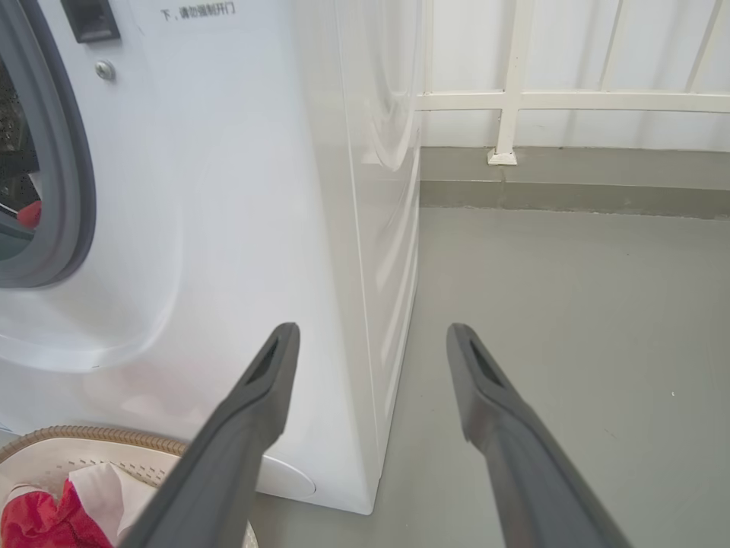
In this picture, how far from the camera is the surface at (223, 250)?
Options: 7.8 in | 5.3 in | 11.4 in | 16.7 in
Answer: 7.8 in
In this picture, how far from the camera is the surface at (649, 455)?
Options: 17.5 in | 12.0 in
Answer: 17.5 in
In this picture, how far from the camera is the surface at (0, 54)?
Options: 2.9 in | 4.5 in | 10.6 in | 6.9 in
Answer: 6.9 in
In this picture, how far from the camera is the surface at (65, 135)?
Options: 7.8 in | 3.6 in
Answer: 7.8 in
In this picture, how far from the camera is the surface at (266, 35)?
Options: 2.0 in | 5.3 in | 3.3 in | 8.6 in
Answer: 5.3 in
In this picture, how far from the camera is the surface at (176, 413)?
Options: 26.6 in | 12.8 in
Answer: 12.8 in
